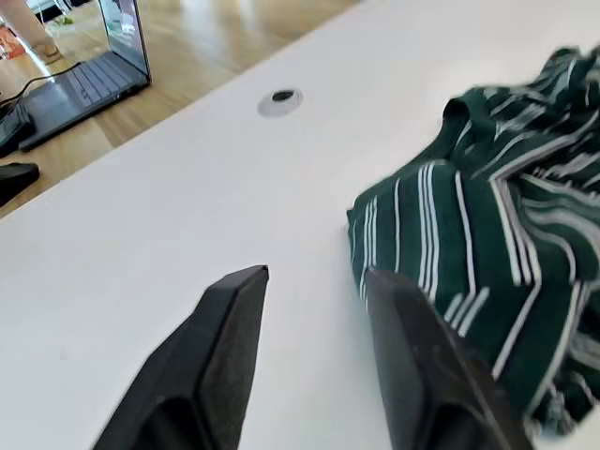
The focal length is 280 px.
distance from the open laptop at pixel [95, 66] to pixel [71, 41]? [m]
0.284m

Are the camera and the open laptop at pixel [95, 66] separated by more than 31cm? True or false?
true

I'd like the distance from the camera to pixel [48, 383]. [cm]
19.5cm

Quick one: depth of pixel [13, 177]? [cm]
35.1cm

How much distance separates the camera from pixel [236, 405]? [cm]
6.8cm

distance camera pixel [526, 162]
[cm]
18.4cm

